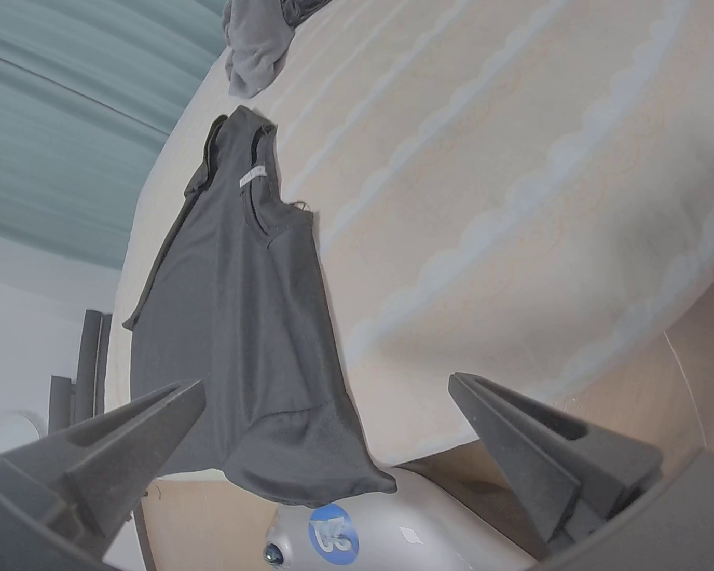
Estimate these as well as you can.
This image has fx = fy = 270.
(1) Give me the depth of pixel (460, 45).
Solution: Around 5.5in
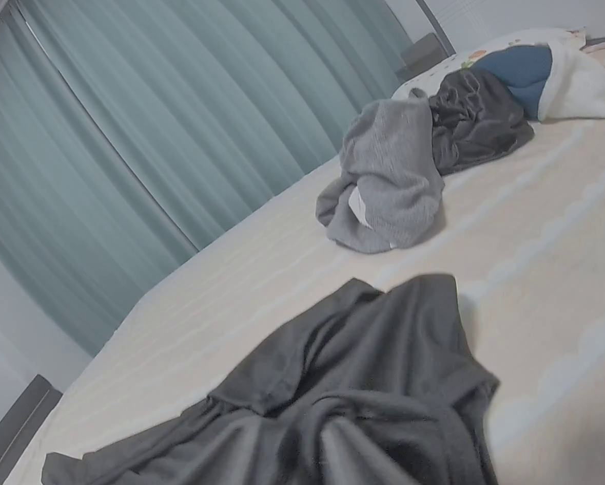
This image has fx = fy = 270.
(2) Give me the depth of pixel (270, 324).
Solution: Around 10.5in
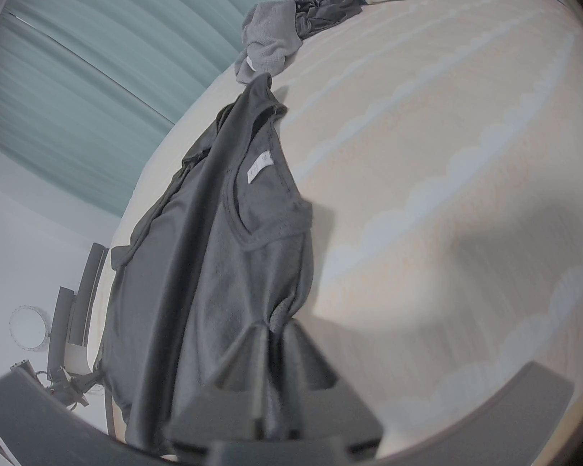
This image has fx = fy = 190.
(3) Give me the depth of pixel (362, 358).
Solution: Around 2.7in
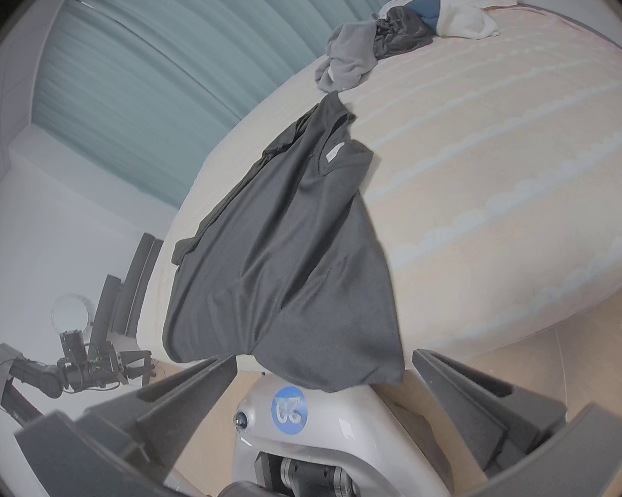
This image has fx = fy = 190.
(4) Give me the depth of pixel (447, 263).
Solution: Around 4.6in
